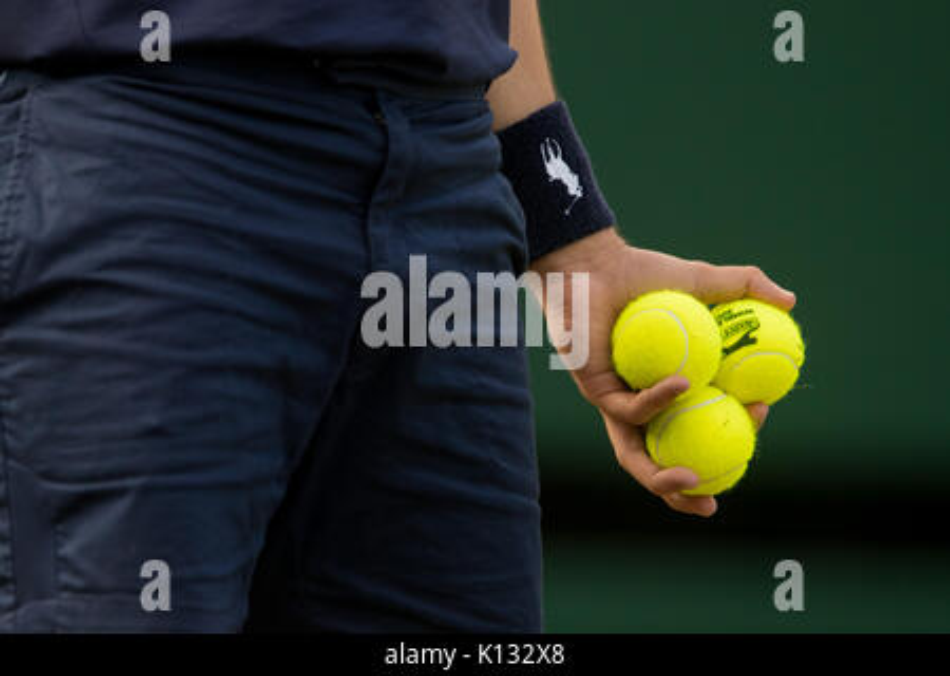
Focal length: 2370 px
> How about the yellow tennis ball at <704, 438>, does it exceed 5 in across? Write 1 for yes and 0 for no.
0
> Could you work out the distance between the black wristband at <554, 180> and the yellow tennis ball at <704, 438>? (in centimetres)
19.6 cm
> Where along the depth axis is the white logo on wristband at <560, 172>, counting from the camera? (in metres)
1.447 m
